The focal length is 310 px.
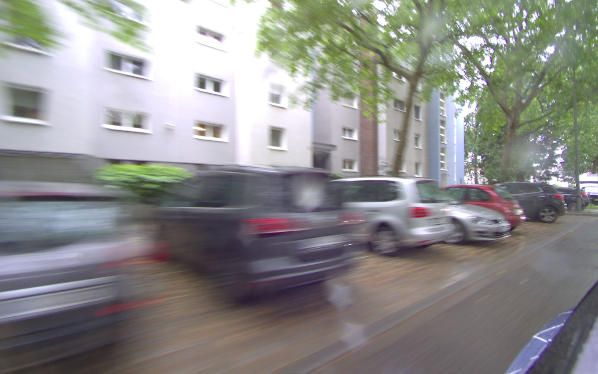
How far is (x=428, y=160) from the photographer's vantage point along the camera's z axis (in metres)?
31.7

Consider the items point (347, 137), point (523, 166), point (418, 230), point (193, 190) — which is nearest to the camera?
point (193, 190)

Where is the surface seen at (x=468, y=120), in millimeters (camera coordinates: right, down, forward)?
(32181, -11268, 57247)

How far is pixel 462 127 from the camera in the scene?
4934 cm

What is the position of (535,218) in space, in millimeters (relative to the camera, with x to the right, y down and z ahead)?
(10851, 1509, 13951)

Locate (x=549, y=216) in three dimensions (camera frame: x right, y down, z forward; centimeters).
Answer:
(1040, 129, 1264)

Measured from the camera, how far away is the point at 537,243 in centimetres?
793

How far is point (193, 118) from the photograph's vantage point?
17899 mm

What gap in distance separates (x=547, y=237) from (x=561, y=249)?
1.80 meters

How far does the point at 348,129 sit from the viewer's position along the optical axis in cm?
2997

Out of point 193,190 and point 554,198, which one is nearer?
point 193,190

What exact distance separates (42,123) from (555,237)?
1828 centimetres

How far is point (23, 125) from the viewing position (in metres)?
12.0

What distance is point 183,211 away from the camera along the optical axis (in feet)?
15.8

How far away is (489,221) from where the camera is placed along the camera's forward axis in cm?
752

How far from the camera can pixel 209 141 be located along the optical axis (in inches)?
730

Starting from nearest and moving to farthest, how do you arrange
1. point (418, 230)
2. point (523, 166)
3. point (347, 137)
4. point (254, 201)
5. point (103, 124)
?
point (254, 201) → point (418, 230) → point (103, 124) → point (347, 137) → point (523, 166)

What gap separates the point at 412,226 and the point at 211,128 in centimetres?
1878

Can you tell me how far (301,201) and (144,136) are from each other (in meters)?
15.2

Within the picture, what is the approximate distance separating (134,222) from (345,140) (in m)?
25.0

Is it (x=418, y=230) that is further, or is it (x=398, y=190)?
(x=398, y=190)

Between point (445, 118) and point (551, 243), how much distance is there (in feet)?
91.1
